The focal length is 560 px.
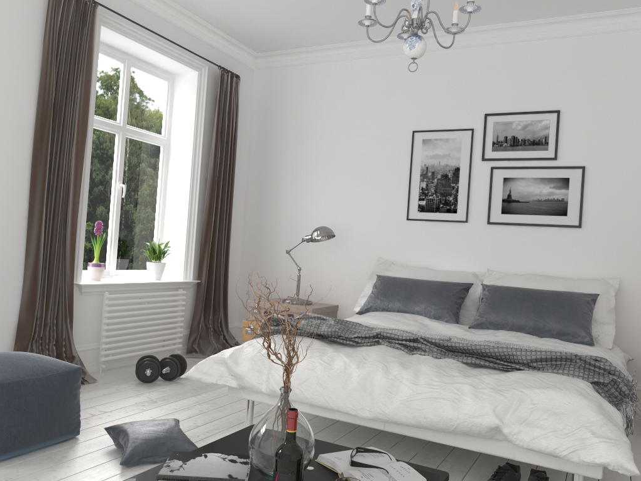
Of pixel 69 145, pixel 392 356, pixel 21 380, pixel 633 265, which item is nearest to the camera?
pixel 21 380

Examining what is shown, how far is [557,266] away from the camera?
14.6ft

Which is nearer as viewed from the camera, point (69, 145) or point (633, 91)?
point (69, 145)

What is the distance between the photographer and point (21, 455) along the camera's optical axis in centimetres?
258

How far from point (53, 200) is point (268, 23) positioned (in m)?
2.44

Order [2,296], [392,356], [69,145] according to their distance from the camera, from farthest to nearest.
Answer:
[69,145] > [2,296] > [392,356]

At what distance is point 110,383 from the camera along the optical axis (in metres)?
3.94

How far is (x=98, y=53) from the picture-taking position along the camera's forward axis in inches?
164

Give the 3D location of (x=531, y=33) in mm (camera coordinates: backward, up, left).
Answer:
(-4596, 1705, -1744)

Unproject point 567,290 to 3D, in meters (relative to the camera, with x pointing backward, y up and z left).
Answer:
(-4.11, -0.37, -1.83)

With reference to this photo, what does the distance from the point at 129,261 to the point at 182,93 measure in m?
1.65

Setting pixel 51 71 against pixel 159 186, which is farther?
pixel 159 186

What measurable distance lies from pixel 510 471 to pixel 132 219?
375cm

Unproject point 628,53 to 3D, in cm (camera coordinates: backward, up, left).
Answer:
(-428, 144, -237)

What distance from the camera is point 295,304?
4.85m

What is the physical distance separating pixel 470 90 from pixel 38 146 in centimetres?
343

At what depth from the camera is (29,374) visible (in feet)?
8.56

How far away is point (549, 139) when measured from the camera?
4.51 metres

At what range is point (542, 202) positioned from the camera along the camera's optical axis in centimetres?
451

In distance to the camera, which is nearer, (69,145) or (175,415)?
(175,415)

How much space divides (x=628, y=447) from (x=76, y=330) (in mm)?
3566

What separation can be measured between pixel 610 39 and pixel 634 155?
0.94 metres

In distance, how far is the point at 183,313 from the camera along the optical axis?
16.3ft
